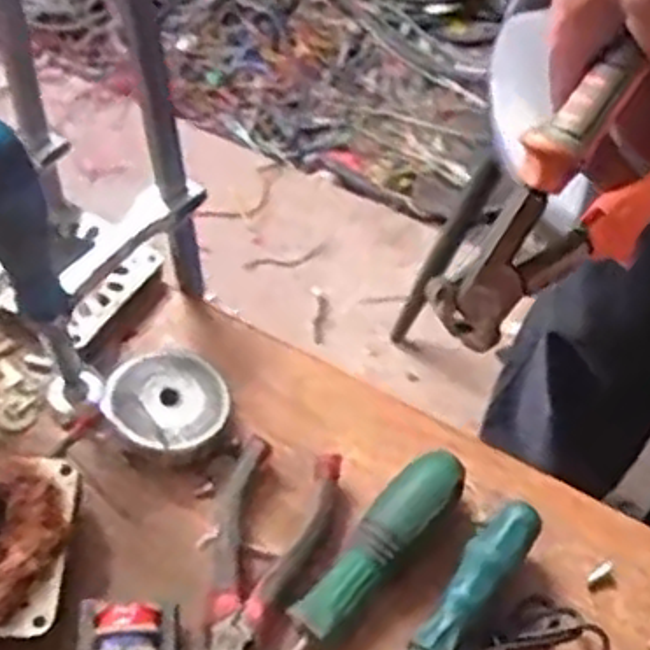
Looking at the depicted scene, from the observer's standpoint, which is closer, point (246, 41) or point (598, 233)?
point (598, 233)

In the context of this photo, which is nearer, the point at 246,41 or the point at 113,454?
the point at 113,454

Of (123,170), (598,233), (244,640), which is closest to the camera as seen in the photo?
(598,233)

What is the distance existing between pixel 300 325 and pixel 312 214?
0.613ft

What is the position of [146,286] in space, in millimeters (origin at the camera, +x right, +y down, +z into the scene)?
(-99, -22, 568)

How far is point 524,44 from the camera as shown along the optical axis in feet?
3.360

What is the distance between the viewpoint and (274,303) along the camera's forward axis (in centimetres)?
136.4

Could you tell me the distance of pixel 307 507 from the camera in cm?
51.5

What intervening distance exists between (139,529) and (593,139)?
0.956 feet

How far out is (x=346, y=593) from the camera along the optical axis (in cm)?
46.5

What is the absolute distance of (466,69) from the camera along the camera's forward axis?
1666 mm

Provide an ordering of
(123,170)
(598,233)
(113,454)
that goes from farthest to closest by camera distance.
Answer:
(123,170)
(113,454)
(598,233)

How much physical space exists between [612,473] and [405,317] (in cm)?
41.8

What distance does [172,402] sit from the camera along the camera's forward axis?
1.710ft

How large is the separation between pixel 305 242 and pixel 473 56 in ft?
1.646

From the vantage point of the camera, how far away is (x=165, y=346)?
548 millimetres

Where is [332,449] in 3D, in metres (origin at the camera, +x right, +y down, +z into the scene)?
(0.004, 0.065, 0.533)

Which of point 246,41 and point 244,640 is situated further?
point 246,41

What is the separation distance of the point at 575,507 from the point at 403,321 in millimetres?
815

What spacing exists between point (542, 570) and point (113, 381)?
0.237m

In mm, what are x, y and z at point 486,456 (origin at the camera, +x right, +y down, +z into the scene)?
(87, 71, 538)

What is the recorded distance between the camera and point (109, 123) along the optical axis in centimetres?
151.3

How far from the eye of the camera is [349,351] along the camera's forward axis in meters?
1.332
